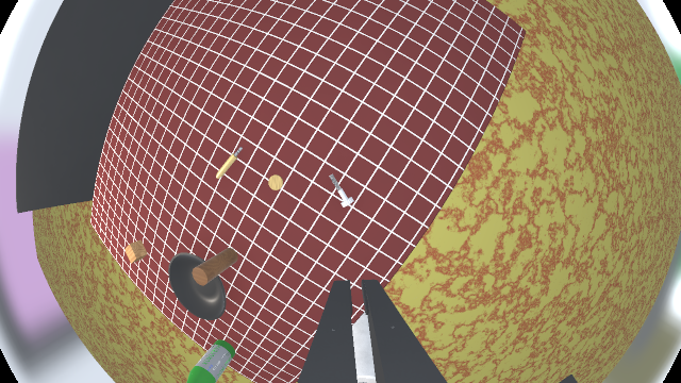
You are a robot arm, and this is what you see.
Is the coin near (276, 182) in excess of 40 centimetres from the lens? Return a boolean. False
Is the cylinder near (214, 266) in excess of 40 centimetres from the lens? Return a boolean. False
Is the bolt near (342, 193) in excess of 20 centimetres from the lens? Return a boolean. True
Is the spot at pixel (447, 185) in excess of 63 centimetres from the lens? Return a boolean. False
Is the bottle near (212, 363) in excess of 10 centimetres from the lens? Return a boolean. True
